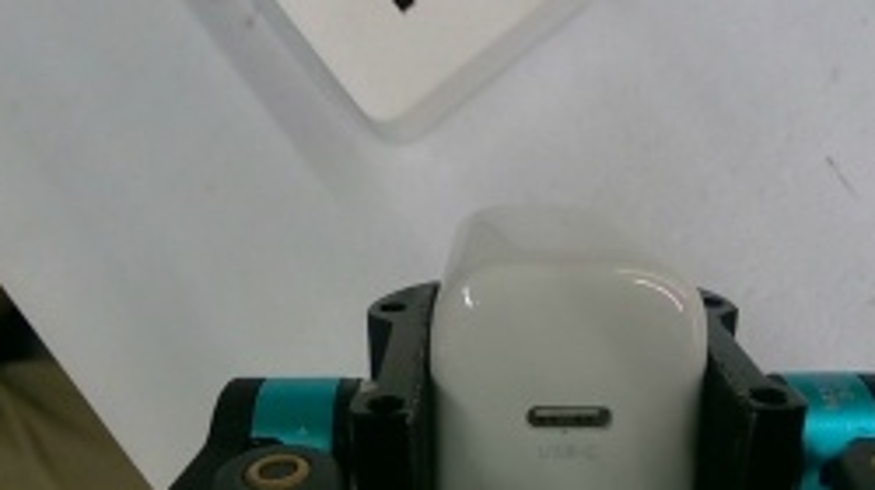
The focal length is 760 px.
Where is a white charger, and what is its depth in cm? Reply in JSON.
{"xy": [572, 323], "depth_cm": 8.5}
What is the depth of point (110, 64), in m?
0.252
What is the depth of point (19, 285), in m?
0.254
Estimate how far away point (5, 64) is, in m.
0.255
